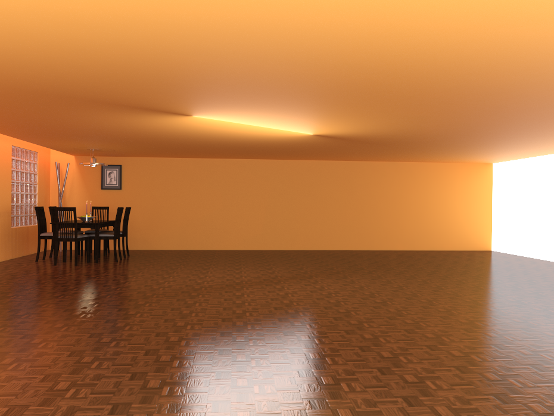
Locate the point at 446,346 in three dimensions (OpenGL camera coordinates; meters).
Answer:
(1.04, -0.85, -3.23)

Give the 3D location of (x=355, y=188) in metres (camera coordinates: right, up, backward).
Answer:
(1.50, 0.38, -10.12)

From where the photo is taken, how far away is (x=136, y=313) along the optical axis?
4.15m

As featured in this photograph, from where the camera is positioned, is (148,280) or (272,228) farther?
(272,228)

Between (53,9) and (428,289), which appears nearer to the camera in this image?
(53,9)

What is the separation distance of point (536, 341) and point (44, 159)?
8.52 m

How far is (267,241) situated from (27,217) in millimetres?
4146

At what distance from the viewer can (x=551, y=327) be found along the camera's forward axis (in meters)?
3.76

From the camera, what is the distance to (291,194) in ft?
32.9

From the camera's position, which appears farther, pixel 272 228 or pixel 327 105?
pixel 272 228

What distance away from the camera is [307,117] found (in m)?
5.16

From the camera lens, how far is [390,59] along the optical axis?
307 centimetres

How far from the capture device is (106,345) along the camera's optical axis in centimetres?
319

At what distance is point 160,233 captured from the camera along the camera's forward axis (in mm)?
9840

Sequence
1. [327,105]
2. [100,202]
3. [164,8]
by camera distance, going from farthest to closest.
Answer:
[100,202]
[327,105]
[164,8]

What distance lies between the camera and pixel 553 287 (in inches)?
222

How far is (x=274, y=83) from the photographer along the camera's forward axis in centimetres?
373

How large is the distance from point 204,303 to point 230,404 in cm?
237

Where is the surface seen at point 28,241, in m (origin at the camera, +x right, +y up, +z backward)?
(-4.06, -0.55, -8.70)

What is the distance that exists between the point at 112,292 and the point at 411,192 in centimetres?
673

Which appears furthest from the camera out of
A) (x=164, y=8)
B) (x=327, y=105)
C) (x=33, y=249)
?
(x=33, y=249)

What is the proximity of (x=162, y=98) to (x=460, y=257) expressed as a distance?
641 centimetres

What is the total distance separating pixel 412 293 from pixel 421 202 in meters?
5.34
